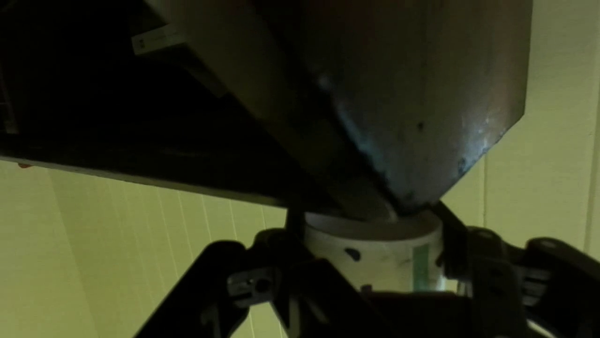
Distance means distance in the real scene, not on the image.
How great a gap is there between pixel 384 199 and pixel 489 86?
109 mm

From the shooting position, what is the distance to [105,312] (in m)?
1.199

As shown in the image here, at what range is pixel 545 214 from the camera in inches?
12.65

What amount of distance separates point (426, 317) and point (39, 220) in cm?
140.8

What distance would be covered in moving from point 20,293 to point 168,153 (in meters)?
1.363

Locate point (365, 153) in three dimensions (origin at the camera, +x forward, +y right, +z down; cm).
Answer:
(7.1, 1.3, -0.4)

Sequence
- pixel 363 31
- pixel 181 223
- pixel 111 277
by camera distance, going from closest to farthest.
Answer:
pixel 363 31, pixel 181 223, pixel 111 277

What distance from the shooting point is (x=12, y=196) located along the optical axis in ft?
3.593

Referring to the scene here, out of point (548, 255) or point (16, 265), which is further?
point (16, 265)

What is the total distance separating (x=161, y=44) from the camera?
36.0cm

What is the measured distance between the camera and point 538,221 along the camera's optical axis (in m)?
0.327

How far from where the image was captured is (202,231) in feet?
2.313

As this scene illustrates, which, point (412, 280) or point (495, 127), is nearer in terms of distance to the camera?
point (412, 280)

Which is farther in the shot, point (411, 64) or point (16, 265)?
point (16, 265)

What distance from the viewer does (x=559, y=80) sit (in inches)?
11.11

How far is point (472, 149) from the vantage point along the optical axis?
0.140 metres

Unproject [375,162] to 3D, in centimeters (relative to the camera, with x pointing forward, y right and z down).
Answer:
(7.4, 1.6, -0.2)

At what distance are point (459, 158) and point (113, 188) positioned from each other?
948mm

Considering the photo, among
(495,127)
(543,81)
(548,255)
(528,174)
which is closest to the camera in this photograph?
(548,255)

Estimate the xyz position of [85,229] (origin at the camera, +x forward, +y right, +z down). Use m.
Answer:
(1.101, -0.694, 0.186)

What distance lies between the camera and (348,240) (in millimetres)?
120

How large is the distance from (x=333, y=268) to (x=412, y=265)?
3.9 centimetres

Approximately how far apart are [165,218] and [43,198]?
67.4cm
